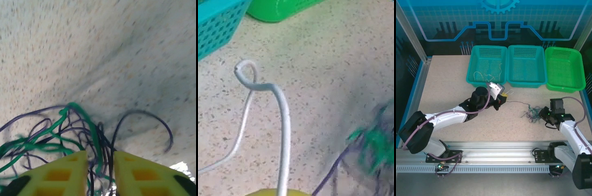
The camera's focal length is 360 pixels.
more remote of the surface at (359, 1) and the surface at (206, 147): The surface at (359, 1).
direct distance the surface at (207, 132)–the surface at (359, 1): 34.1 centimeters.
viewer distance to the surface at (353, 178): 33.9 centimeters.
